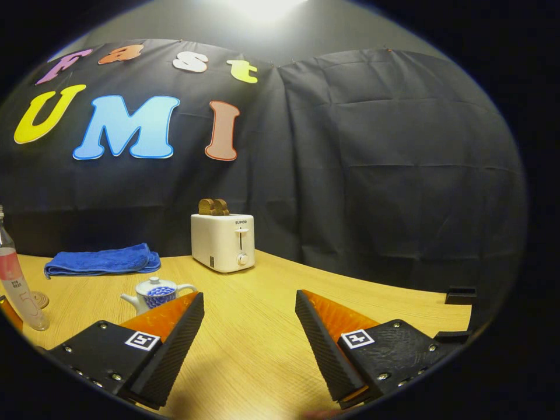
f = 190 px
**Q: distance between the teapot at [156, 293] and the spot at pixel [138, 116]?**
Close to 24.9 in.

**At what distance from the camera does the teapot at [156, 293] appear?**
6.6 in from the camera.

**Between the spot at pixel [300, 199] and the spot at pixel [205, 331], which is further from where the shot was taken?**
The spot at pixel [300, 199].

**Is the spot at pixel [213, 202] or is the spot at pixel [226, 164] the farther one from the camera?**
That would be the spot at pixel [226, 164].

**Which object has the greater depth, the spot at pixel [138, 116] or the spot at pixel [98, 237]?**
It's the spot at pixel [138, 116].

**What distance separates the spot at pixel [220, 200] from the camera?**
It's about 20.2 in away.

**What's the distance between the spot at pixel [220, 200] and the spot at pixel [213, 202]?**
0.8 in

